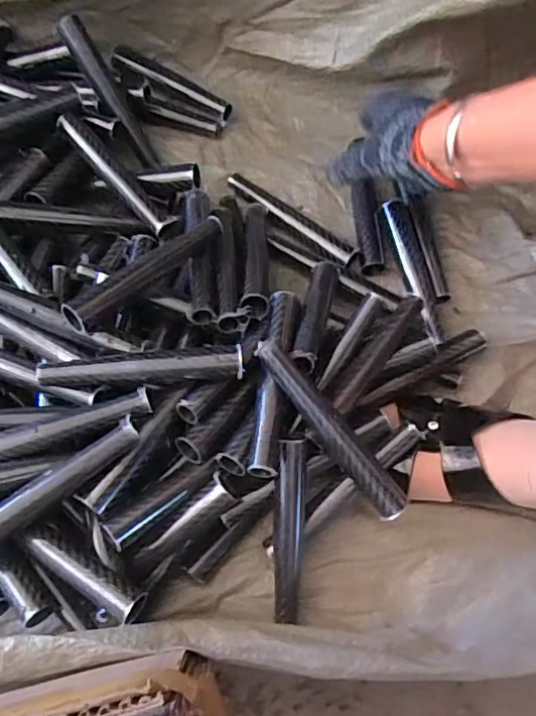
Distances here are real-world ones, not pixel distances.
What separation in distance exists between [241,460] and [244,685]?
7.02 inches

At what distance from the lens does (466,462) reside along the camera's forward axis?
0.439 m

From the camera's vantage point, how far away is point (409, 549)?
460mm

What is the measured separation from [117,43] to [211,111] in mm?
127

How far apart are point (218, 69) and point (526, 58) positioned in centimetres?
29.5

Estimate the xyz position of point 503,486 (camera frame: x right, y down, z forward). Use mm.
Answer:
(169, 95, 426)

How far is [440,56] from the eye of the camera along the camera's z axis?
533mm

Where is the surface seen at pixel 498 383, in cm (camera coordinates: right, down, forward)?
(20.1, 2.5, 52.7)

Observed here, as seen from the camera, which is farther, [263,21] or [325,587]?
[263,21]

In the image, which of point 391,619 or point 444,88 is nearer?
point 391,619

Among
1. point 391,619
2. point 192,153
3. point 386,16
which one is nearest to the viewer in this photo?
point 391,619

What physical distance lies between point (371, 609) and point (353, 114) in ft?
1.593

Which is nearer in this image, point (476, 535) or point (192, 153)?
point (476, 535)

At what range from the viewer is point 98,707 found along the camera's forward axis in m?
0.220

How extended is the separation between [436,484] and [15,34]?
0.613 m

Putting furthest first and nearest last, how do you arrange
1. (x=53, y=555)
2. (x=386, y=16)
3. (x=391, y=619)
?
1. (x=386, y=16)
2. (x=391, y=619)
3. (x=53, y=555)

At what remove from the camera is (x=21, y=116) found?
52.1 cm

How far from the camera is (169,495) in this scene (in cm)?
39.9

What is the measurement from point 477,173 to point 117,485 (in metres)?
0.336

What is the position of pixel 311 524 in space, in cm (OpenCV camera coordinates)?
(3.3, 12.9, 43.2)

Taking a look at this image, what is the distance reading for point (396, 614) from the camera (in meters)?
0.443

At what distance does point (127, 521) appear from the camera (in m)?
0.382

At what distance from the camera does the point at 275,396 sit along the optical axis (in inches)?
16.24
